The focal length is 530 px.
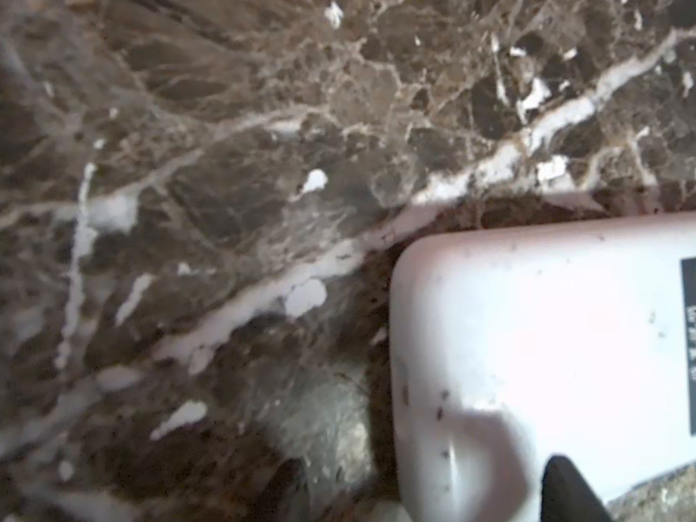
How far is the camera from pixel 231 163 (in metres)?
0.10

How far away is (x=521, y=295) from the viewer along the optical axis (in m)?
0.10

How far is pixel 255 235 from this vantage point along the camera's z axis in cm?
10.2

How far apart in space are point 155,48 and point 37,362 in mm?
51

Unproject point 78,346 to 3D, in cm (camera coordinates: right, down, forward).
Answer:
(-4.2, 1.2, 9.5)

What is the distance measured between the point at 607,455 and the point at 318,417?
2.32 inches

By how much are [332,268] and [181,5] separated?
2.06 inches

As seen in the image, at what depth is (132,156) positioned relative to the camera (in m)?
0.09

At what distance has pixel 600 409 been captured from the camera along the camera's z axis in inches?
4.20

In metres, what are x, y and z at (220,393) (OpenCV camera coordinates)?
(-0.022, 0.021, 0.102)

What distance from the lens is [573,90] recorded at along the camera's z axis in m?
0.12

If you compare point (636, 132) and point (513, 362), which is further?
point (636, 132)

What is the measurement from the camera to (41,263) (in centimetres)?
9.2

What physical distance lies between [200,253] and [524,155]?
0.07m

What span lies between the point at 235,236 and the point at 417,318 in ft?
0.12

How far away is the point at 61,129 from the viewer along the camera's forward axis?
91mm

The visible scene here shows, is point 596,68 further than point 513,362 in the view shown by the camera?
Yes

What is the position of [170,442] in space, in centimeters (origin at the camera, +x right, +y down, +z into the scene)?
(-2.9, 2.8, 10.1)

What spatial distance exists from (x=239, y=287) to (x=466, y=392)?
4.4 cm

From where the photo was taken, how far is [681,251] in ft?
0.37
